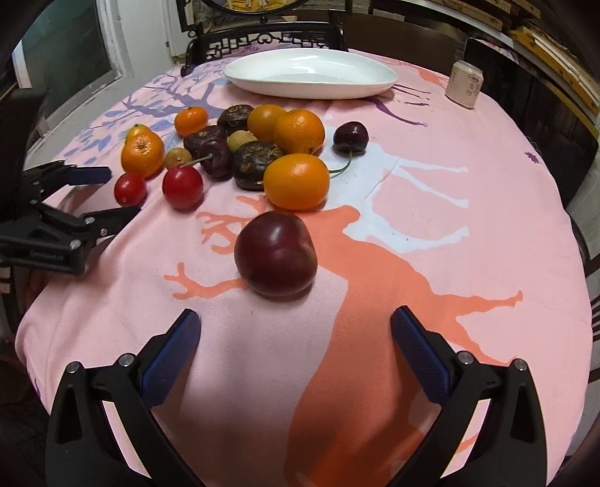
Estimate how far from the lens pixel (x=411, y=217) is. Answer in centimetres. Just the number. 14.6
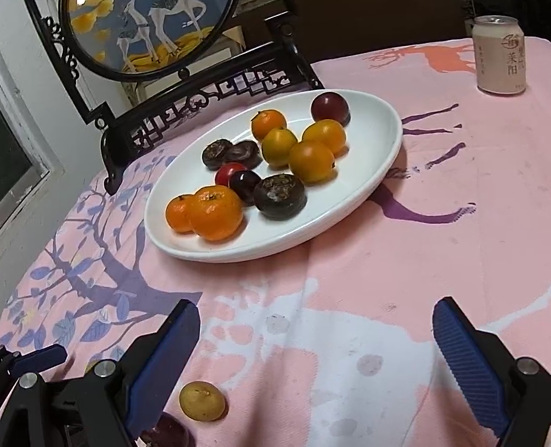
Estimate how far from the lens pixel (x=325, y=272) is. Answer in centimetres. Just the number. 20.5
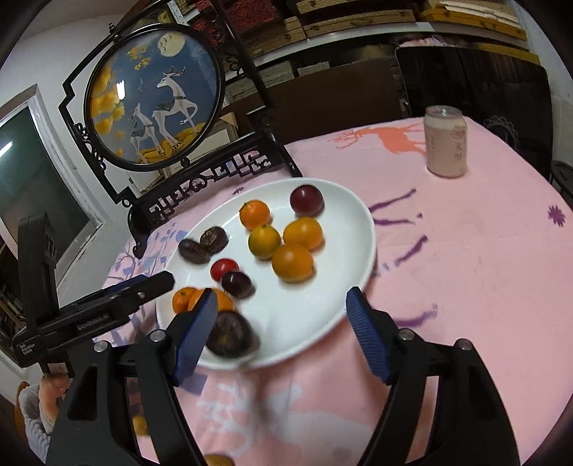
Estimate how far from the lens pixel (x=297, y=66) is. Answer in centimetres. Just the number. 86.7
